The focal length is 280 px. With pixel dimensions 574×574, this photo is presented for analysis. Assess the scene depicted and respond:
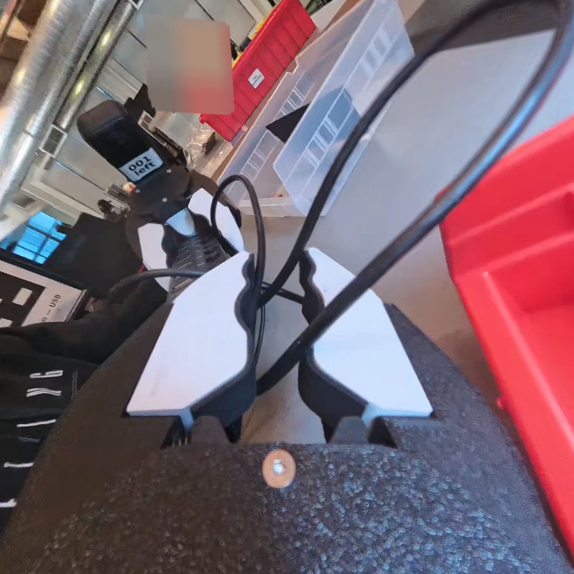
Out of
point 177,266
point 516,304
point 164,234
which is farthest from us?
point 164,234

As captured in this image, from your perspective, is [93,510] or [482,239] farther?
[482,239]

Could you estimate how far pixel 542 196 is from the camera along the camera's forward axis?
0.111 metres

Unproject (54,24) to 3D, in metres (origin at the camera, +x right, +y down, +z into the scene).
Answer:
(-3.112, -3.523, 3.450)

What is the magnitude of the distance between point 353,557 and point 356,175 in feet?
1.234

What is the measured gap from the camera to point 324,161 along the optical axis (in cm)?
33.8

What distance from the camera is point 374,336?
83 mm

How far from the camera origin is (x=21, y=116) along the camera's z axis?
3.871 meters

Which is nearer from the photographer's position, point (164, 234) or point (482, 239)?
point (482, 239)

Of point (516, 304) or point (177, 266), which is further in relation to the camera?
point (177, 266)

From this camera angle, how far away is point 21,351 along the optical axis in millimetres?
375

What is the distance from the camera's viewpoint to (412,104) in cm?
34.1

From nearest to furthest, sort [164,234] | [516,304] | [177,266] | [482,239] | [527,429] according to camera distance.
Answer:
[527,429]
[482,239]
[516,304]
[177,266]
[164,234]

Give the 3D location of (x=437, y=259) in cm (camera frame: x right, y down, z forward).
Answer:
(11.8, -2.3, 22.3)

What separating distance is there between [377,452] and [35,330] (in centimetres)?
52.2

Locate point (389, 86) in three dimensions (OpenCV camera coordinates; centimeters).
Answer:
(4.1, -8.1, 10.8)

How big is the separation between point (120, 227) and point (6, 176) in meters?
4.983

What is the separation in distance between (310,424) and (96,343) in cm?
37.8

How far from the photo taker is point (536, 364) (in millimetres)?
113

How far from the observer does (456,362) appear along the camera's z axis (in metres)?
0.181

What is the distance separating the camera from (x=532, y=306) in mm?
159

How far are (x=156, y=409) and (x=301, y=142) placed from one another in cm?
31.6

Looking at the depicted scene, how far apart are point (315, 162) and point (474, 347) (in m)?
0.256
